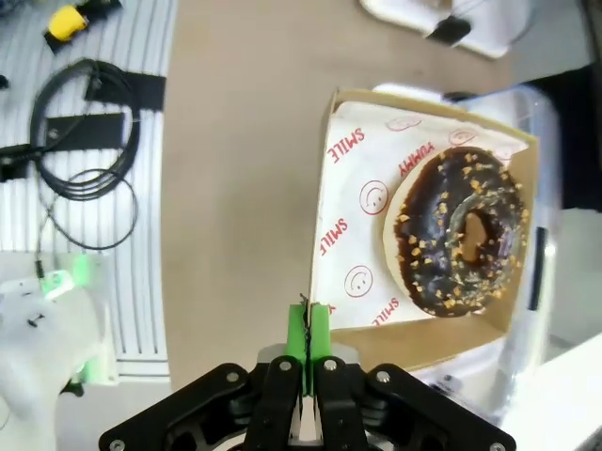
Let me know the depth of point 384,23.
Answer: About 439 millimetres.
Check which of point 144,60 and point 174,256 is farther from the camera.
Answer: Point 144,60.
Straight-line distance, point 384,23 to point 174,256?
Answer: About 446 millimetres.
I want to know how far point 286,122 is from point 238,275.
Answer: About 203 millimetres.
